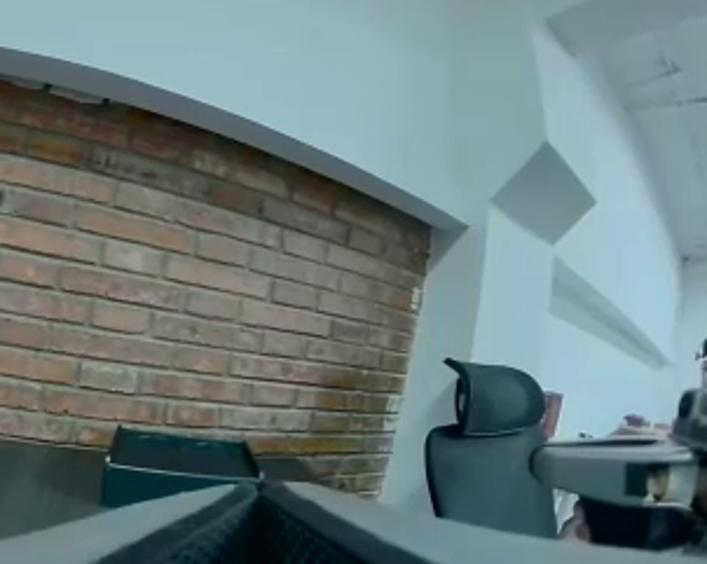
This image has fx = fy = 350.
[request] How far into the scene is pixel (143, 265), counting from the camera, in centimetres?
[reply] About 60.3 cm
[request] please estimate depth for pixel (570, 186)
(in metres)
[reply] About 1.015 m
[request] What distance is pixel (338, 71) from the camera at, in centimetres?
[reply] About 73.5 cm
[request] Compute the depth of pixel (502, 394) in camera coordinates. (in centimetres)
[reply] About 80.9 cm
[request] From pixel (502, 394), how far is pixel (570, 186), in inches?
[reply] About 25.4 in
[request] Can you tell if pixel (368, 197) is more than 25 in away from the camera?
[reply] Yes
